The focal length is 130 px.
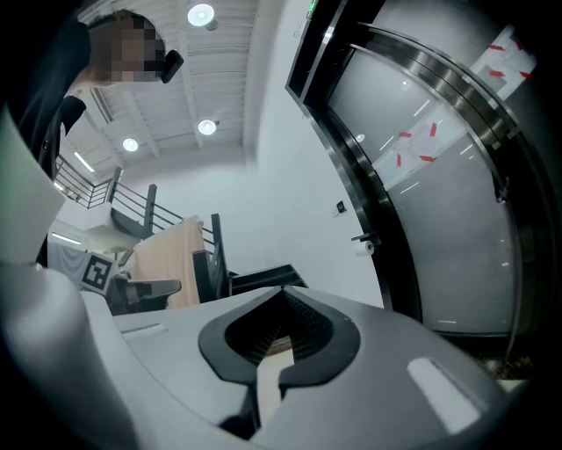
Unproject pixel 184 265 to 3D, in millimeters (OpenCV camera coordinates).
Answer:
(-1214, 542, 1398)

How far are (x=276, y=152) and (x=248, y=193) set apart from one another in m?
2.091

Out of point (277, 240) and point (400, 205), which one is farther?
point (277, 240)

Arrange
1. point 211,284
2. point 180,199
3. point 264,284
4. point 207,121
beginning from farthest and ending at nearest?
point 180,199 → point 207,121 → point 264,284 → point 211,284

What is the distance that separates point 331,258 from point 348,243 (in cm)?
33.4

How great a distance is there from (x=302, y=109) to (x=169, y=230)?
2.348 meters

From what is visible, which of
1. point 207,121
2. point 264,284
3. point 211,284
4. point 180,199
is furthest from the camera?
point 180,199

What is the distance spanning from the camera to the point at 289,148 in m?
1.863

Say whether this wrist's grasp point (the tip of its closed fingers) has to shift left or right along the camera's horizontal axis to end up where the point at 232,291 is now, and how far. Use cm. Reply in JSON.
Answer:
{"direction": "left", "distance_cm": 84.6}

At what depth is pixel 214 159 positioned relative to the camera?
14.548 ft

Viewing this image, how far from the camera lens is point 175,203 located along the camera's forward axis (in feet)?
11.798

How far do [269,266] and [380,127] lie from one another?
3705 millimetres

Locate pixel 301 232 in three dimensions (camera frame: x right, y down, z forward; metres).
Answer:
(0.284, 0.149, 1.947)

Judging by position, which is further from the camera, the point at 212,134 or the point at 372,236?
the point at 212,134

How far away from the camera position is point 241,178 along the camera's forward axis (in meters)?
4.364

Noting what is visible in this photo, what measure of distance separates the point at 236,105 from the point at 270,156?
9.559ft

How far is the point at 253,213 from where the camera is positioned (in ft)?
13.238

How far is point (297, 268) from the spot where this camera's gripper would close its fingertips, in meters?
2.391

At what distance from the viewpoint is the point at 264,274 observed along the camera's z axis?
98.79 inches

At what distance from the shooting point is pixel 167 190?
11.998 ft

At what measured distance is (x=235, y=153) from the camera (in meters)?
4.697

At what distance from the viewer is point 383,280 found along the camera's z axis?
2.364 feet

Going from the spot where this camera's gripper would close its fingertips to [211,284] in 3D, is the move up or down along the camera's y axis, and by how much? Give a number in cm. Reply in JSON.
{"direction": "down", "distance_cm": 57.6}

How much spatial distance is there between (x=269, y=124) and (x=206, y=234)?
2.724 m

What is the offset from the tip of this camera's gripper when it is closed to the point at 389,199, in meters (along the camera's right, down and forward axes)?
(0.795, -0.218, 0.713)

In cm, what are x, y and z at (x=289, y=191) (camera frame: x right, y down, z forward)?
(11.3, -50.8, 212.8)

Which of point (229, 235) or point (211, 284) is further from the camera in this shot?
point (229, 235)
